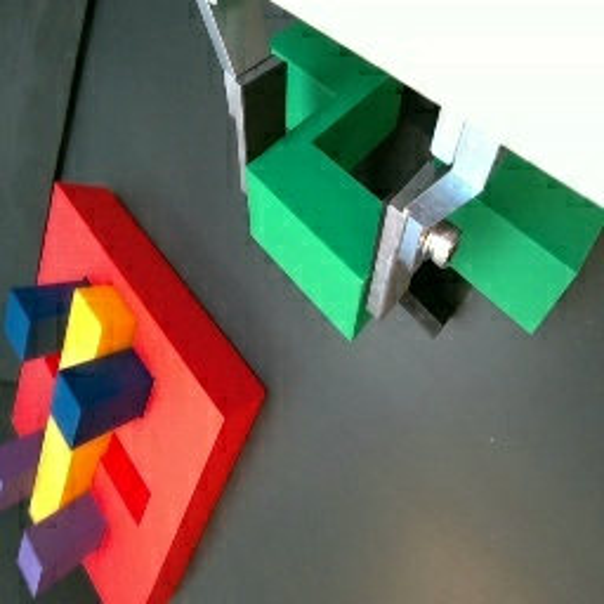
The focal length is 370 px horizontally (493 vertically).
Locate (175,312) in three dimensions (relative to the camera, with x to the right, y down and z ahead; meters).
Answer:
(-0.095, 0.005, 0.295)

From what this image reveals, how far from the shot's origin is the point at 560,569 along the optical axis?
0.665ft

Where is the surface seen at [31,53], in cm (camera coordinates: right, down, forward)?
(-25.8, -18.5, 35.9)

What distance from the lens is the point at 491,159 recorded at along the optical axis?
96 millimetres

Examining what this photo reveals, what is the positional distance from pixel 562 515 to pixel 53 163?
0.503 meters

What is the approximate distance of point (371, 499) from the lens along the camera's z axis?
0.842ft

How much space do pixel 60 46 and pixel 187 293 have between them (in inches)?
9.25

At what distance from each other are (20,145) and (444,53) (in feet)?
1.523

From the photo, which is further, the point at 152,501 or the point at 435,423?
the point at 152,501

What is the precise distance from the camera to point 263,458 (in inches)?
11.92

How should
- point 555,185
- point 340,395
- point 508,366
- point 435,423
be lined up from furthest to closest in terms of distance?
point 340,395
point 435,423
point 508,366
point 555,185

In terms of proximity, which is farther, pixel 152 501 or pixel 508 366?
pixel 152 501

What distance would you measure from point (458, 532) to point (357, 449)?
0.238ft

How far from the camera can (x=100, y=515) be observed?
13.21 inches

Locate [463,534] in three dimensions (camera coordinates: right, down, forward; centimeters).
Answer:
(10.5, 10.7, 22.7)

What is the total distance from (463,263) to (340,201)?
6.7 cm

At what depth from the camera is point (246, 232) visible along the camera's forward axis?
11.47 inches

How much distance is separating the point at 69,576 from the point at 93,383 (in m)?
0.277

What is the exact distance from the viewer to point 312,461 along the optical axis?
27.9cm

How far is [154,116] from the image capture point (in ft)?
1.090

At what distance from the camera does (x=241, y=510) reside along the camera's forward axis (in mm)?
320

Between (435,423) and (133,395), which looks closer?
(435,423)

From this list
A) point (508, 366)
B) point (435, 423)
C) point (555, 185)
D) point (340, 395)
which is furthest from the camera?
point (340, 395)
